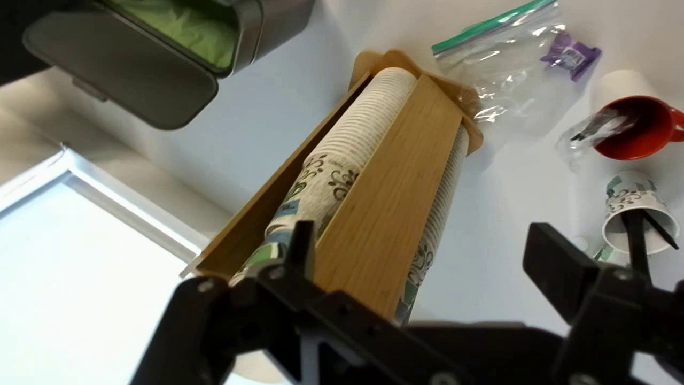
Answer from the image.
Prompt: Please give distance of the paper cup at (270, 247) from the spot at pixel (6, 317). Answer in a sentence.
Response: I'd say 0.857m.

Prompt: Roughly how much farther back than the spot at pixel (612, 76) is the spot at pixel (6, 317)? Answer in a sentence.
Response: The spot at pixel (6, 317) sits 0.309m further back.

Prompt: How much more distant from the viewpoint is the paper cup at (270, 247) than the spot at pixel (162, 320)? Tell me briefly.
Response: Close to 0.244m.

